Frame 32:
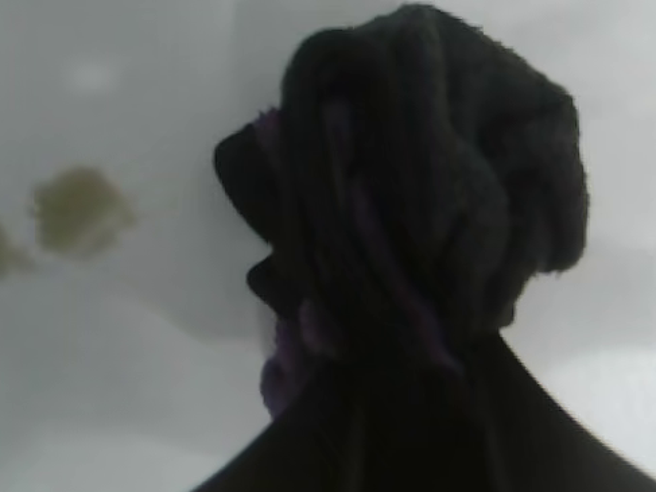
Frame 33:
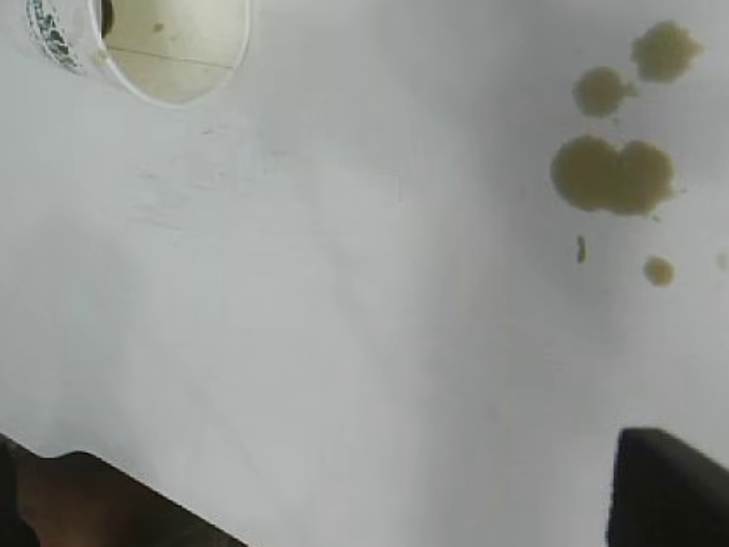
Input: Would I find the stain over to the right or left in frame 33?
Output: right
